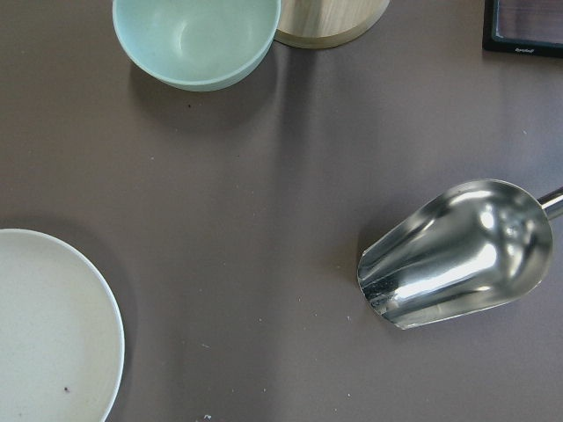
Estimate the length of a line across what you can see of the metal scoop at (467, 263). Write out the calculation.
Actual size: about 9.7 cm
Edge pixels: (449, 190), (479, 309)
Size in the image = sqrt((479 - 449)^2 + (309 - 190)^2) = 123 px
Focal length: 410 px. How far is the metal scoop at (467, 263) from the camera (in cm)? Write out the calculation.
Distance = focal length * actual size / size in the image = 410 * 9.7 / 123 = 32.3 cm
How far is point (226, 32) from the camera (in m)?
0.37
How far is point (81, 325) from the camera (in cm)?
34.8
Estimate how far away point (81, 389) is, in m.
0.34
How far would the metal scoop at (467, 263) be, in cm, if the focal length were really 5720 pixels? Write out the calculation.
Distance = focal length * actual size / size in the image = 5720 * 9.7 / 123 = 451.1 cm
